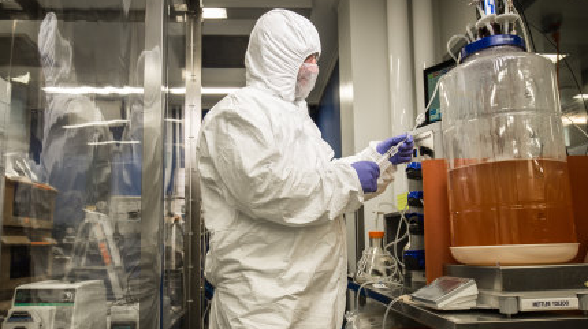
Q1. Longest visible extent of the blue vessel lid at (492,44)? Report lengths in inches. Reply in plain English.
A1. Physically, the blue vessel lid at (492,44) is about 7.1 in in length.

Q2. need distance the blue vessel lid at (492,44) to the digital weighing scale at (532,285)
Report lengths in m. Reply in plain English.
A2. The vector from the blue vessel lid at (492,44) to the digital weighing scale at (532,285) has a length of 0.678 m.

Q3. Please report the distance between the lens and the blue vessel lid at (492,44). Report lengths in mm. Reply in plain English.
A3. The blue vessel lid at (492,44) sits 1321 mm from the camera.

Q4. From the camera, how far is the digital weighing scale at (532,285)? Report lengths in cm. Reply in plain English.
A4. The digital weighing scale at (532,285) sits 118.7 cm from the camera.

